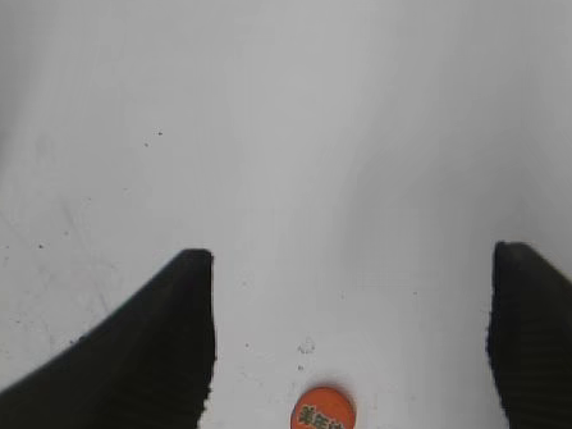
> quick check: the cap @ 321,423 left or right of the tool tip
Left.
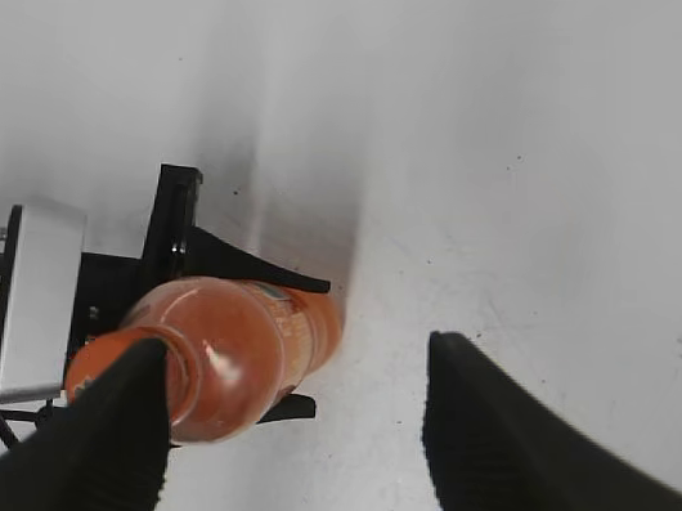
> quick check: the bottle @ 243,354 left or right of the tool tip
Left.
